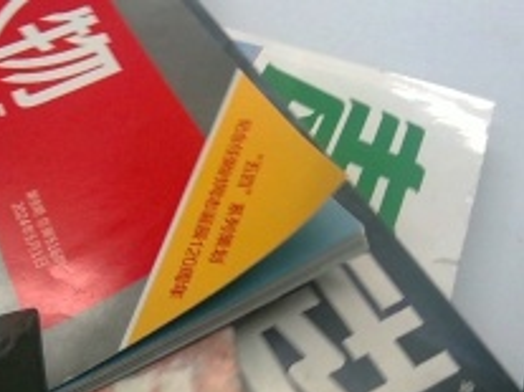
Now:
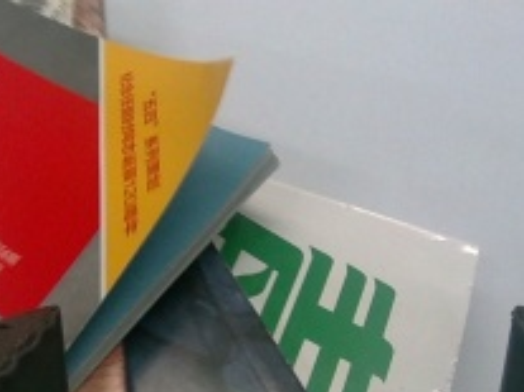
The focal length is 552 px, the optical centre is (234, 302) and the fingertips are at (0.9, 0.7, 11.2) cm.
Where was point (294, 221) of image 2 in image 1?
[335, 79]
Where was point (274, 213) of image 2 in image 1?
[317, 74]
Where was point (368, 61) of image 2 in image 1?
out of view
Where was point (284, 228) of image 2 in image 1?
[327, 84]
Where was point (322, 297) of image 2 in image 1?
[362, 133]
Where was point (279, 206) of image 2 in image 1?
[321, 68]
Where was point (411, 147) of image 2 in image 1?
[432, 42]
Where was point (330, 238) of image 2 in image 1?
[367, 92]
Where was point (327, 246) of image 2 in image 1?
[365, 97]
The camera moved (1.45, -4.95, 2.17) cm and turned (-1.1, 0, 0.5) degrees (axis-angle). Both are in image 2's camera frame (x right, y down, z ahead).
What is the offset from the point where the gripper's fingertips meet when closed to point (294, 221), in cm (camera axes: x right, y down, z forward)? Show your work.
Match in image 1: (335, 79)
Lens distortion: small
Corrected for the turn = (335, 79) rotated by (1.1, 0, -0.5) degrees = (334, 66)
Shift in y = 66 − 221 = -155 px
Pixels from centre = 66 − 302 = -236 px
Depth = (focal length × move down − pixels from centre × move ahead) / shift = (552 × (-4.95) − (-236) × 2.17) / (-155) = (-2732.4 − (-512.12)) / (-155) = -2220.28 / (-155) = 14.3 cm
Right of the camera = (x − centre x) × depth / focal length = (294 − 234) × 14.3 / 552 = 1.6 cm
Down from the camera = (y − centre y) × depth / focal length = (221 − 302) × 14.3 / 552 = -2.1 cm
Offset = (right, down, depth) − fingertips = (1.6, -2.1, 14.3) − (0.9, 0.7, 11.2) = (0.7, -2.8, 3.1) cm
Between the fingers? no
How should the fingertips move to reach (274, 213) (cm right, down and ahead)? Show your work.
Match in image 1: (317, 74)
Lens distortion: small
Corrected for the turn = (317, 74) rotated by (1.1, 0, -0.5) degrees = (316, 61)
Shift in y = 61 − 213 = -152 px
Pixels from centre = 61 − 302 = -241 px
Depth = (focal length × move down − pixels from centre × move ahead) / shift = (552 × (-4.95) − (-241) × 2.17) / (-152) = (-2732.4 − (-522.97)) / (-152) = -2209.43 / (-152) = 14.5 cm
Right of the camera = (x − centre x) × depth / focal length = (274 − 234) × 14.5 / 552 = 1.1 cm
Down from the camera = (y − centre y) × depth / focal length = (213 − 302) × 14.5 / 552 = -2.3 cm
Offset = (right, down, depth) − fingertips = (1.1, -2.3, 14.5) − (0.9, 0.7, 11.2) = (0.2, -3.0, 3.3) cm
Between the fingers? no
